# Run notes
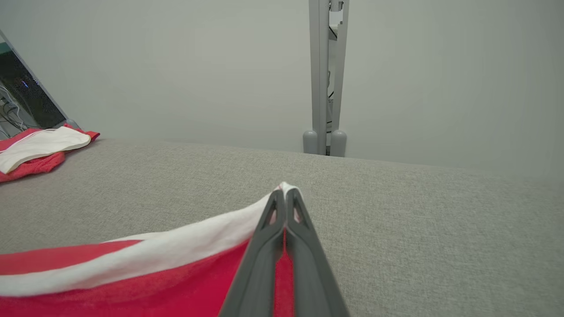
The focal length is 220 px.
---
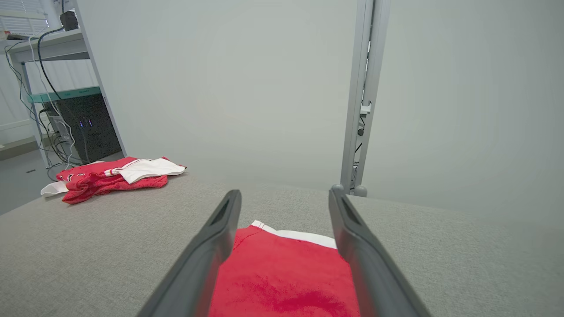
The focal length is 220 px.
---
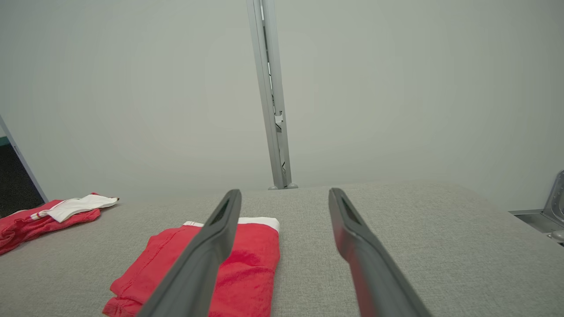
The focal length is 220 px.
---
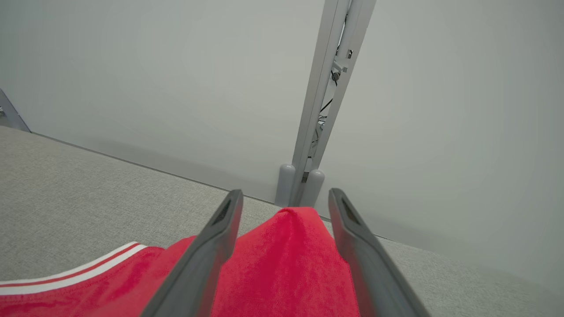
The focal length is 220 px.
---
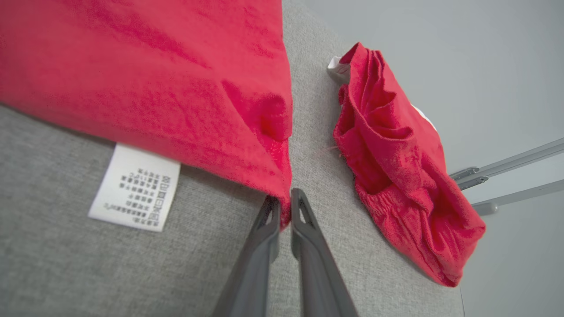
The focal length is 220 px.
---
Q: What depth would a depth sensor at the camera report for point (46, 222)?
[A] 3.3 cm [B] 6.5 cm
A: B
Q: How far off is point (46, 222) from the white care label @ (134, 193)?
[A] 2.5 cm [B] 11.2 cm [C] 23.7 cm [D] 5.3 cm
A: A
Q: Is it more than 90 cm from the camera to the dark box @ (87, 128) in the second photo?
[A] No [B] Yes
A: B
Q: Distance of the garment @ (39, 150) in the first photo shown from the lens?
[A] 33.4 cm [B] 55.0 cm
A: A
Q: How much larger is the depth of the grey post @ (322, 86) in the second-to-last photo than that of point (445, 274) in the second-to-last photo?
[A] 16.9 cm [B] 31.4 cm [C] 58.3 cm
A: A
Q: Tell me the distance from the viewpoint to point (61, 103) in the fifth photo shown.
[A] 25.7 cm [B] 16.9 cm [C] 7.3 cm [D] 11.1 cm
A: C
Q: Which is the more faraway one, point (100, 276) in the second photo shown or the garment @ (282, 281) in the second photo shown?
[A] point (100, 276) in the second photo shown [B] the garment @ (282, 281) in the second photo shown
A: A
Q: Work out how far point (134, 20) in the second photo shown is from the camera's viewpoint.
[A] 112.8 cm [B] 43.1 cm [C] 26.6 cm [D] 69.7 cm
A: D
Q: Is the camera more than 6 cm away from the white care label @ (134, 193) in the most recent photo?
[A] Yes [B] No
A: A
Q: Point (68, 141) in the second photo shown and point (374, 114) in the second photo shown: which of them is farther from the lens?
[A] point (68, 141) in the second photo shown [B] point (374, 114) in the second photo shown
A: A
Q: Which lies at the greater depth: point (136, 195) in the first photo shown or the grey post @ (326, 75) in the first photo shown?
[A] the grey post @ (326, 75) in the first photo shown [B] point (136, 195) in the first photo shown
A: A
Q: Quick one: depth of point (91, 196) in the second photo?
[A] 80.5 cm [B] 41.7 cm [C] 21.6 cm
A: B
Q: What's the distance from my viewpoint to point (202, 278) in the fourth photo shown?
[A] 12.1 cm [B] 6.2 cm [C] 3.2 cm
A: B
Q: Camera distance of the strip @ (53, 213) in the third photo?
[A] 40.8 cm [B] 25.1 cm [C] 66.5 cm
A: A
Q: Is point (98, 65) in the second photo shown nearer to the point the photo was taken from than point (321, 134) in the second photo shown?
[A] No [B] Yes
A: A
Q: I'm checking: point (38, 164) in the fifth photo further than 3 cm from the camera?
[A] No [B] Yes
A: B
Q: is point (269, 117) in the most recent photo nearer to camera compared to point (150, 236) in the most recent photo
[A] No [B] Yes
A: A
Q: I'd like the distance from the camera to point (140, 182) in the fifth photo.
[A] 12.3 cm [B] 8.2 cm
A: B
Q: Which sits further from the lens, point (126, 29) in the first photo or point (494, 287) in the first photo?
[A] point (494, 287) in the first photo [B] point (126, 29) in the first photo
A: B
